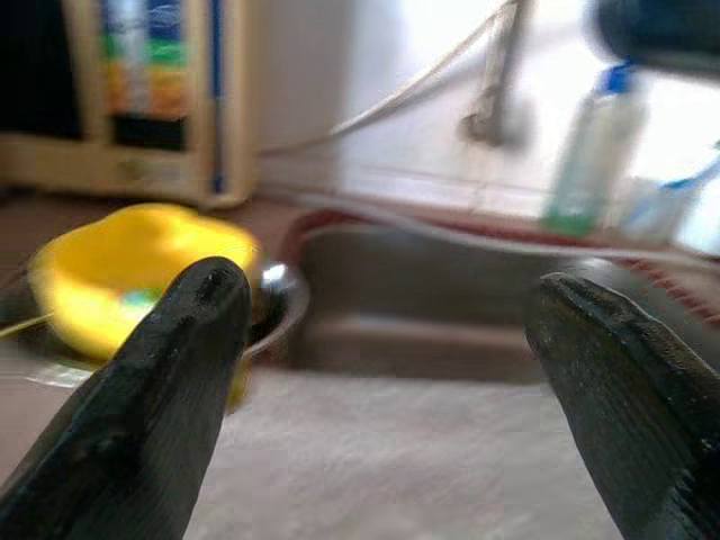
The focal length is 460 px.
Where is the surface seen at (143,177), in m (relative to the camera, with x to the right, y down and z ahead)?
(-0.208, -0.084, 0.423)

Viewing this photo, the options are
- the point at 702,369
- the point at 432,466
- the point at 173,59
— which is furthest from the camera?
the point at 173,59

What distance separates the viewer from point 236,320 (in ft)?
0.301

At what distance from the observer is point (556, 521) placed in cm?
17.5

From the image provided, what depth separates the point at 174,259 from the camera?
12.27 inches

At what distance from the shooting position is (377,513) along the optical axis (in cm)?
16.9

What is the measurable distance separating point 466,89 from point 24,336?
0.521 m

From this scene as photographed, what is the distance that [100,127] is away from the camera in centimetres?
40.1

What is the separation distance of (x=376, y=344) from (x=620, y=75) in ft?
1.406

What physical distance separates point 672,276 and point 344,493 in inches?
19.93

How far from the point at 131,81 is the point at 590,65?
1.712ft

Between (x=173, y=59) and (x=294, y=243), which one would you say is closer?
(x=173, y=59)

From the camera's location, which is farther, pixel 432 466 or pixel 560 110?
pixel 560 110

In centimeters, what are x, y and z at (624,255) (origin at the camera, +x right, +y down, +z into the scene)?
(31.5, -1.4, 55.0)

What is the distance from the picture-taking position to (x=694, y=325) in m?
0.444

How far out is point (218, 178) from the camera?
0.433 meters

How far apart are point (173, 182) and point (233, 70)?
118mm

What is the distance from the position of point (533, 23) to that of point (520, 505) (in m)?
0.546

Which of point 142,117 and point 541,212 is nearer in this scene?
point 142,117

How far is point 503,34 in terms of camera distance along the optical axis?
520mm

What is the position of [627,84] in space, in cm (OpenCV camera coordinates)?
(30.5, -21.3, 52.7)

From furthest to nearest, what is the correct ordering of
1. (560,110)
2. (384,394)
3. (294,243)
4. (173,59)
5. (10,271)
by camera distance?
(560,110) > (294,243) > (173,59) > (10,271) > (384,394)

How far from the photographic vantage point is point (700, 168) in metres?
0.539
